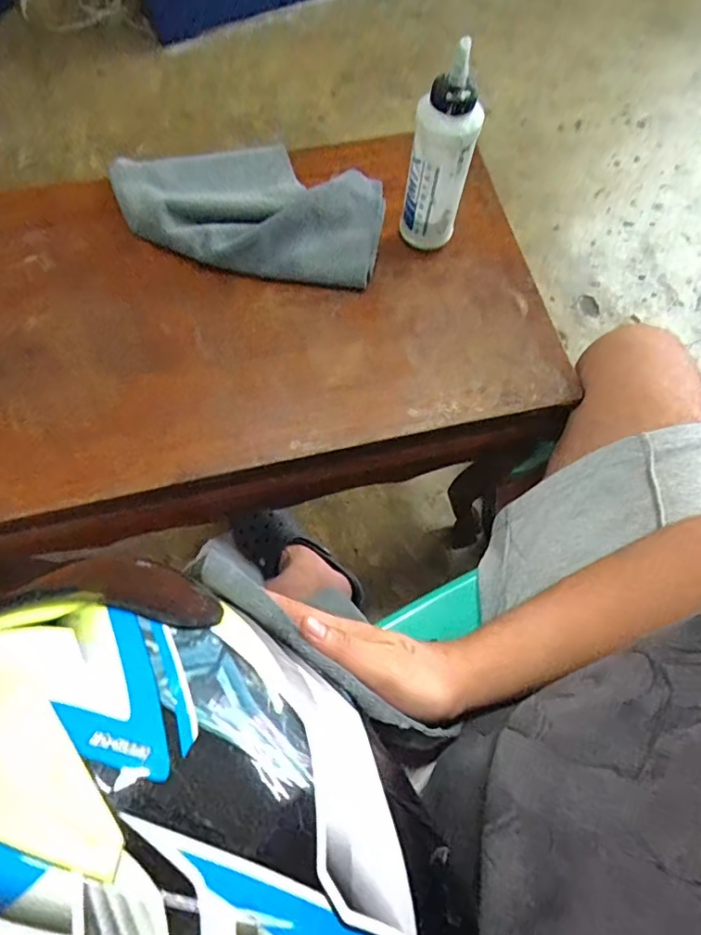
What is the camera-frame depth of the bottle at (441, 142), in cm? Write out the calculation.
Opposite edges: (469, 36), (416, 250)
True size across the view ~ 21.5 cm
Apparent size = sqrt((469 - 416)**2 + (250 - 36)**2) = 220 px
Focal length ~ 550 px
Depth = focal length * true size / apparent size = 550 * 21.5 / 220 = 53.8 cm
